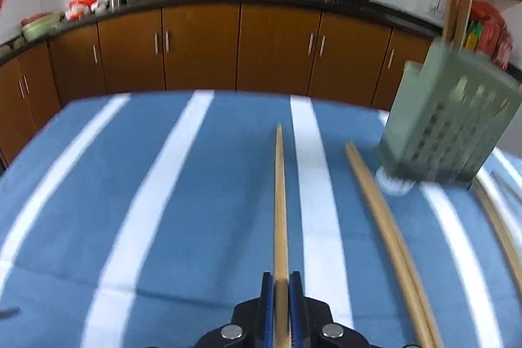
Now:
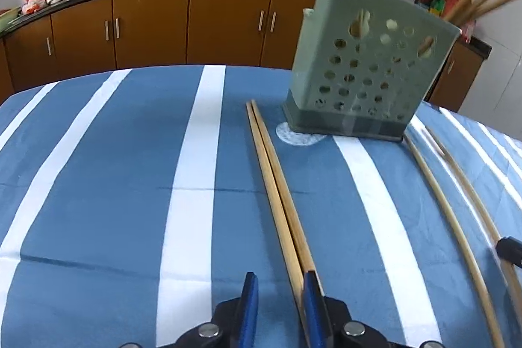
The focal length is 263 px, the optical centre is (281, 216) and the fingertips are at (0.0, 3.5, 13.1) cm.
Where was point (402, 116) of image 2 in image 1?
[474, 165]
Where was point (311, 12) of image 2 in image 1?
[415, 71]
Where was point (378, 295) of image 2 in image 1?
[465, 325]
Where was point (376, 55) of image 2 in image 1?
[465, 116]
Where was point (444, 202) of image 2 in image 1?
[507, 243]
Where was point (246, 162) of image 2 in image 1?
[360, 208]
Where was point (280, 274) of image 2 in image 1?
[400, 311]
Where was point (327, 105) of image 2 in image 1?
[420, 157]
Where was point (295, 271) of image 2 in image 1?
[414, 308]
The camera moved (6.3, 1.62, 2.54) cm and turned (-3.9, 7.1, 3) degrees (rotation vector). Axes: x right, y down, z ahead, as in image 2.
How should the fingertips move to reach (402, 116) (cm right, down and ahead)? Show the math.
Match in image 1: (474, 165)
Lens distortion: large, but it mostly cancels out here
Without the rotation = (474, 165) rotated by (3.9, -7.1, -3) degrees = (427, 142)
Parallax in y = 142 - 116 = 26 px
Pixels from centre = 142 - 216 = -74 px
Depth = (focal length * move down - pixels from centre * move ahead) / parallax = (263 * 1.62 - (-74) * 2.54) / 26 = (426.06 - (-187.96)) / 26 = 614.02 / 26 = 23.6 cm
Right of the camera ~ 12.5 cm
Down from the camera ~ -10.3 cm
From the fingertips = (right, down, depth) - fingertips = (12.5, -10.3, 23.6) - (0.0, 3.5, 13.1) = (12.5, -13.8, 10.5) cm
Is that point where the fingertips would close? no
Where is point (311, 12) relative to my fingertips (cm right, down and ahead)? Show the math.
Match in image 1: (415, 71)
Lens distortion: too large to triangulate
Depth by eye ~ 16.2 cm
Right of the camera ~ 2.3 cm
Down from the camera ~ -16.3 cm
From the fingertips = (right, down, depth) - fingertips = (2.3, -16.3, 16.2) - (0.0, 3.5, 13.1) = (2.3, -19.8, 3.1) cm
Is that point where the fingertips would close? no
